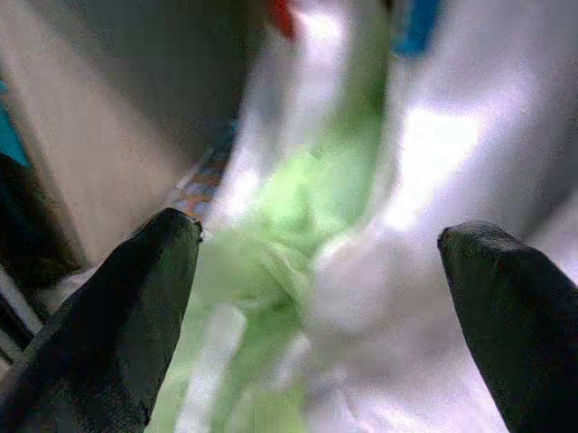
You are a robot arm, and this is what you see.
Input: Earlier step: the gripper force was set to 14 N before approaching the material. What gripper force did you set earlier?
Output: 14 N
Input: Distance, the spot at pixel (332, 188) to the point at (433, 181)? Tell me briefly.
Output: Just about 4.1 cm.
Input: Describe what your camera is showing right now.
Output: A blurry close-up shows crumpled pale green and shiny whitish material between two dark gripper fingers, with a flat grey-brown surface at the upper left.
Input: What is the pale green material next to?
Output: It is next to shiny whitish material.
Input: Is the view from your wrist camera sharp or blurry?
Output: Blurry
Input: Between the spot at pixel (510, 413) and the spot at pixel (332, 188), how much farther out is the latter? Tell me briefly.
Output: Just about 8.4 cm.
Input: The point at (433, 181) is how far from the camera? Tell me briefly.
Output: It's 13.6 cm away.
